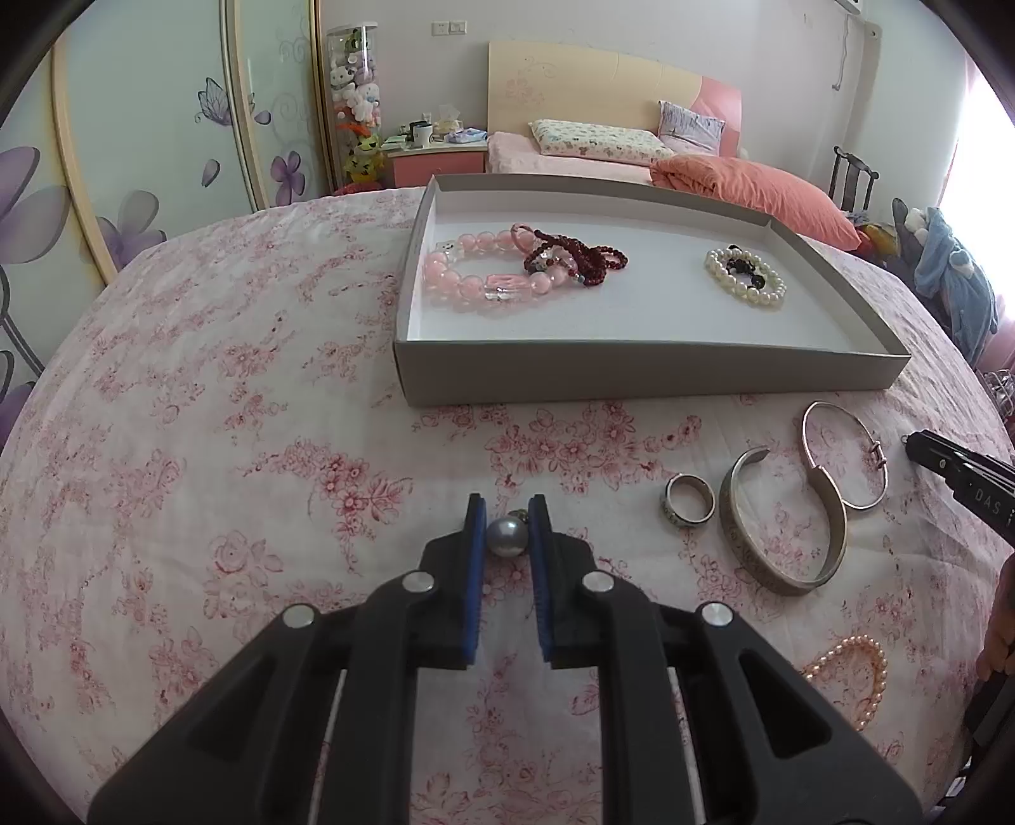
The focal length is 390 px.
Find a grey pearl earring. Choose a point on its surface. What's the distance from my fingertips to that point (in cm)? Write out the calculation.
Where the fingertips would meet: pixel (505, 516), depth ≈ 13.1 cm
Grey pearl earring: pixel (507, 536), depth ≈ 11.6 cm
Forward = object depth - fingertip depth = 11.6 - 13.1 = -1.5 cm
Right of the fingertips ≈ 0.1 cm
Down from the fingertips ≈ 0.3 cm
Distance = √(forward² + right² + down²) = √((-1.5)² + 0.1² + 0.3²) = 1.5 cm
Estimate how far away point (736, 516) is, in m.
0.121
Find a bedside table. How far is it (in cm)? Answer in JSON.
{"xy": [438, 158], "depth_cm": 152.5}
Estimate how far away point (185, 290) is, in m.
0.226
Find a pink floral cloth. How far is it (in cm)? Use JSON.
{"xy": [222, 444], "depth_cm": 14.1}
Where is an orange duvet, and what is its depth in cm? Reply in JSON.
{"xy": [748, 184], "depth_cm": 87.4}
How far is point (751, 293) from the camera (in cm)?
22.1
